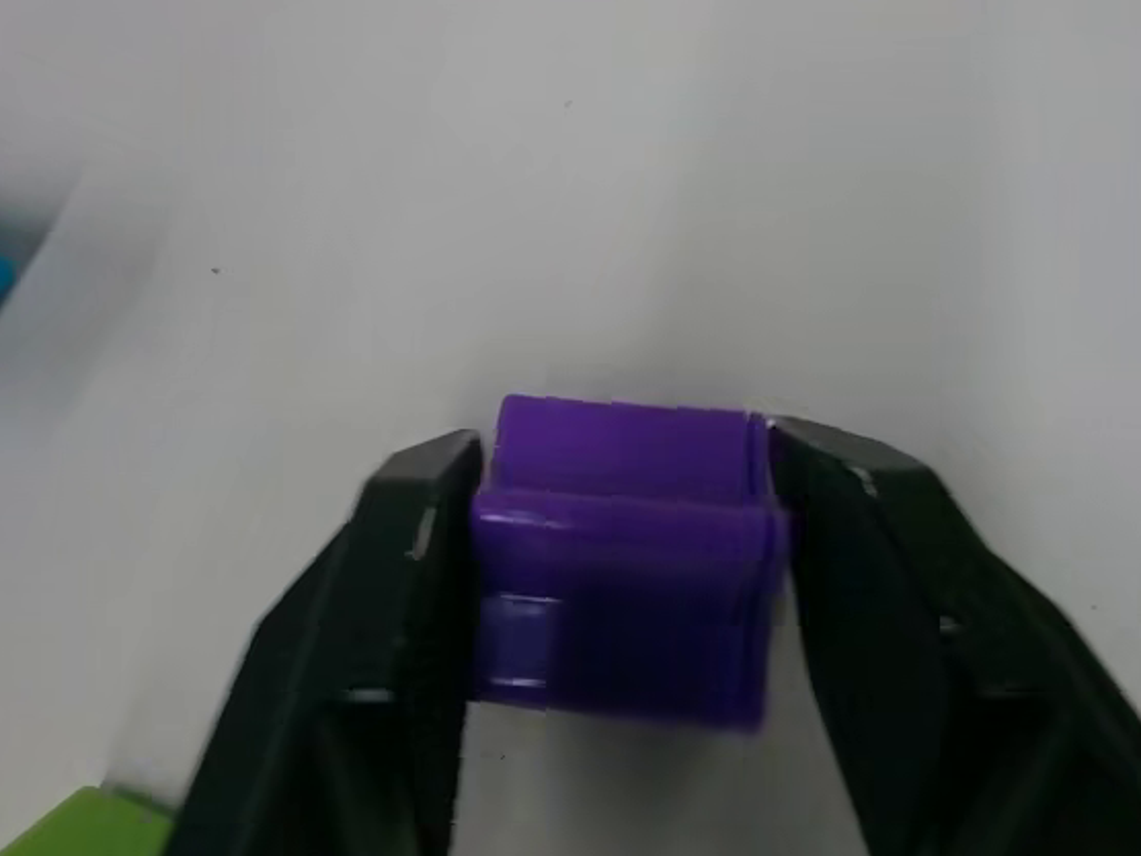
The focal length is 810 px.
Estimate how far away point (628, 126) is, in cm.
13.7
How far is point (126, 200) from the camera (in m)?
0.14
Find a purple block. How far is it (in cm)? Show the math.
Position in the image: (624, 557)
Edges: (473, 540), (781, 575)
Size in the image = √((781 − 473)² + (575 − 540)²) = 310 px
True size ≈ 2.9 cm
Distance = focal length × true size ÷ size in the image = 810 × 2.9 ÷ 310 = 7.6 cm
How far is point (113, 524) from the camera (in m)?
0.11
